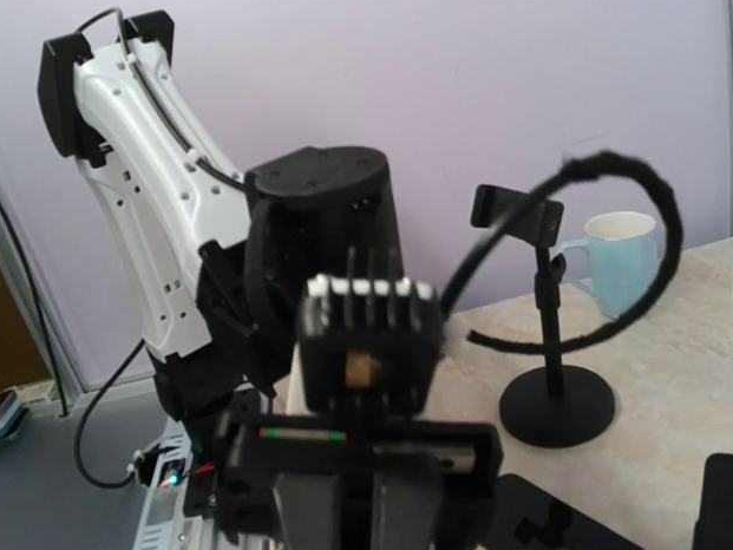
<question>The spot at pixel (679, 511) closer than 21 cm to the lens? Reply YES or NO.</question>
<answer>NO</answer>
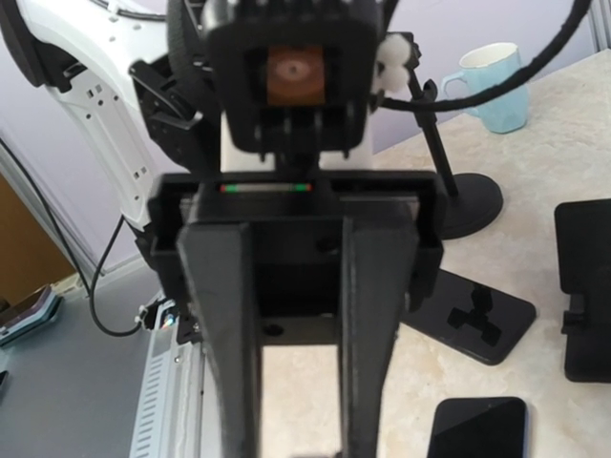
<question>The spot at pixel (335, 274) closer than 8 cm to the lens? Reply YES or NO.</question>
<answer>NO</answer>
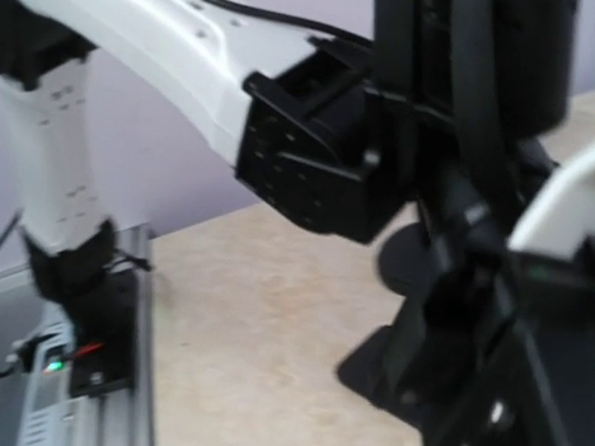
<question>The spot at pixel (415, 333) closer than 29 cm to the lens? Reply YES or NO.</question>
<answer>YES</answer>
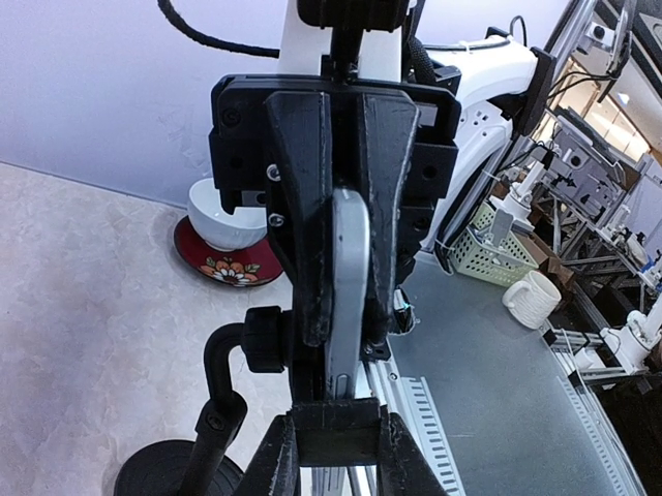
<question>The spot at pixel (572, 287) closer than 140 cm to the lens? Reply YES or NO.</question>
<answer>NO</answer>
